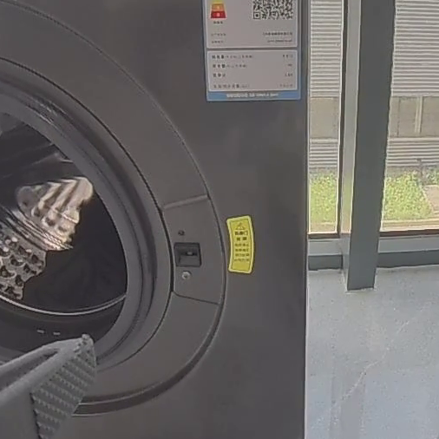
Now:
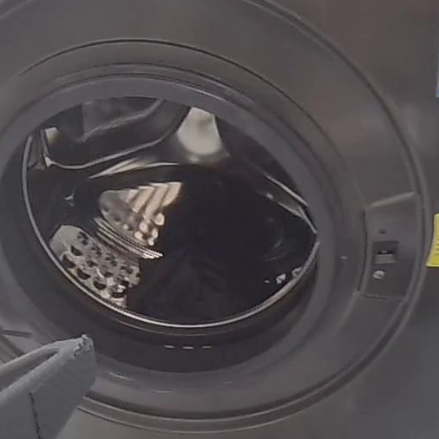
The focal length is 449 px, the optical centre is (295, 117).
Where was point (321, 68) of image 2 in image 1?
[99, 73]
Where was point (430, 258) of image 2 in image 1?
[231, 264]
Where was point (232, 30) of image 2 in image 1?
[23, 40]
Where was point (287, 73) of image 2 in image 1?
[72, 78]
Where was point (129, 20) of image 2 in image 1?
out of view
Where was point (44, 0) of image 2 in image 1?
out of view
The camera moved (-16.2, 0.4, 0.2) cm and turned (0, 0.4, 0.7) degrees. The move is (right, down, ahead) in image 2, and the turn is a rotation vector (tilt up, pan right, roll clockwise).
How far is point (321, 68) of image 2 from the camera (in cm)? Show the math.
Match in image 1: (99, 73)
Lens distortion: too large to triangulate
Estimated depth ≈ 30.5 cm
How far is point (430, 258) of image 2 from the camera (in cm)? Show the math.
Match in image 1: (231, 264)
Lens distortion: too large to triangulate
Estimated depth ≈ 35.5 cm
